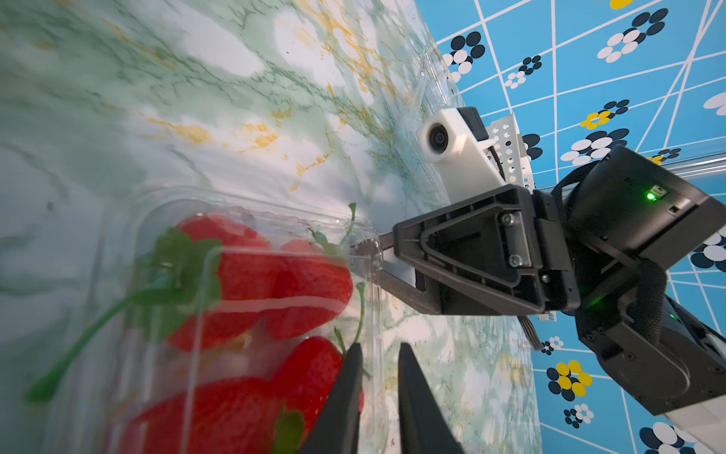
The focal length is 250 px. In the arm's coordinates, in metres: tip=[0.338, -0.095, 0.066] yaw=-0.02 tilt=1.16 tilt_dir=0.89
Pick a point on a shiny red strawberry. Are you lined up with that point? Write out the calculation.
Shiny red strawberry: at (326, 297)
Where the gripper would land, going straight down: (295, 347)
Offset right in the image ≈ 0.009 m
Offset up in the image ≈ 0.021 m
Image right, in the arm's axes = (cos(yaw), sin(yaw)) = (cos(-0.02), sin(-0.02)) = (1.000, -0.020)
Image up, in the arm's axes = (-sin(yaw), cos(yaw)) = (0.020, 1.000)
Move = offset right × image right + offset up × image up = 0.009 × (1.000, -0.020) + 0.021 × (0.020, 1.000) = (0.009, 0.021) m
Target = tip + move = (0.338, -0.095) + (0.009, 0.021) = (0.347, -0.074) m
Length of the move = √(0.009² + 0.021²) = 0.023 m
Lined up (within 0.02 m)? 0.023 ≥ 0.02, so no
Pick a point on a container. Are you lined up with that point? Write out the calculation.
Container: at (172, 353)
Where the gripper would land, going straight down: (295, 347)
Offset right in the image ≈ -0.048 m
Offset up in the image ≈ 0.002 m
Image right, in the arm's axes = (cos(yaw), sin(yaw)) = (cos(-0.02), sin(-0.02)) = (1.000, -0.020)
Image up, in the arm's axes = (-sin(yaw), cos(yaw)) = (0.020, 1.000)
Move = offset right × image right + offset up × image up = -0.048 × (1.000, -0.020) + 0.002 × (0.020, 1.000) = (-0.048, 0.003) m
Target = tip + move = (0.338, -0.095) + (-0.048, 0.003) = (0.290, -0.092) m
Length of the move = √((-0.048)² + 0.003²) = 0.048 m
Lined up (within 0.02 m)? 0.048 ≥ 0.02, so no
